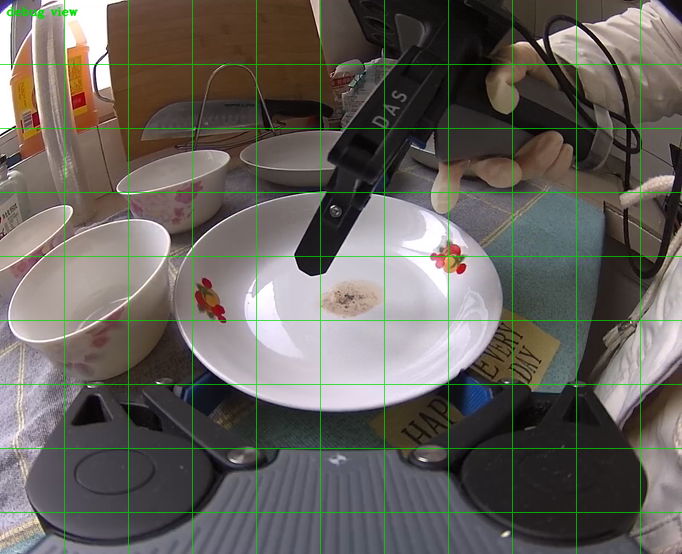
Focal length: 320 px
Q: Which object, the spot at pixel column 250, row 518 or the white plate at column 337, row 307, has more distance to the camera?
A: The white plate at column 337, row 307 is the farther one.
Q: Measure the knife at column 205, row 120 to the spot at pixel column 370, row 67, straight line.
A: About 325 millimeters apart.
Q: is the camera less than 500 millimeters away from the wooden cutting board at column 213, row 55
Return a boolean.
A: true
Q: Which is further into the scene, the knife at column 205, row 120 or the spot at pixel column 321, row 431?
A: Probably the knife at column 205, row 120.
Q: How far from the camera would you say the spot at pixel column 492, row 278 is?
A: Estimated at 157 millimeters.
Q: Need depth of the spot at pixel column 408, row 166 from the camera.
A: The spot at pixel column 408, row 166 sits about 399 millimeters away.
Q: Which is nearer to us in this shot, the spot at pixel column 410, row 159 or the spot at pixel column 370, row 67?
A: I'd say the spot at pixel column 410, row 159.
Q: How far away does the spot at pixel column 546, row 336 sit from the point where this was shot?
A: Its depth is about 168 millimeters.
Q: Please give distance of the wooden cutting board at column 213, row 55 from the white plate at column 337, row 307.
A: Straight line: 404 millimeters.
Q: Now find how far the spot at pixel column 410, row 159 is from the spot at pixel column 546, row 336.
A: It comes to 331 millimeters.
